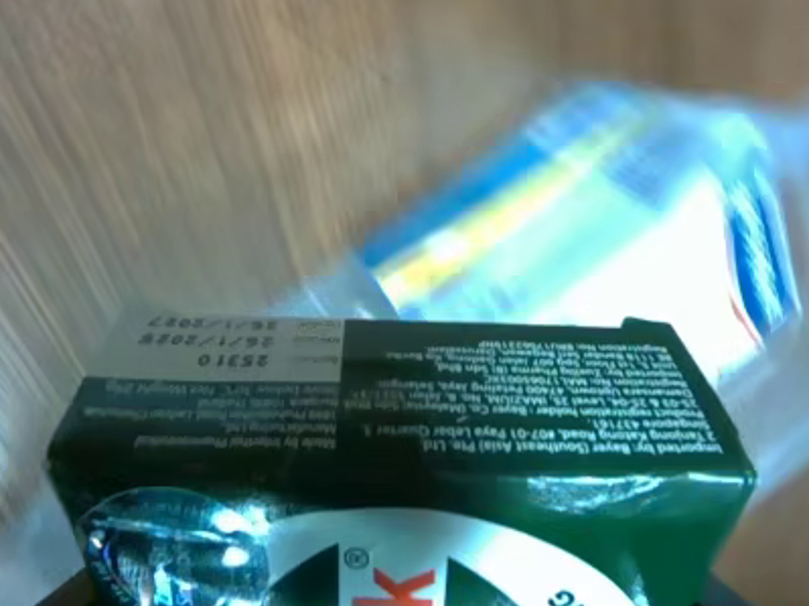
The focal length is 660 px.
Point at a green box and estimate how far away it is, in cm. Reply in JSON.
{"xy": [382, 499], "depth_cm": 5.7}
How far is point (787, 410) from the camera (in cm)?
40.2
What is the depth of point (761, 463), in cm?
42.3
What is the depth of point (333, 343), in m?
0.072
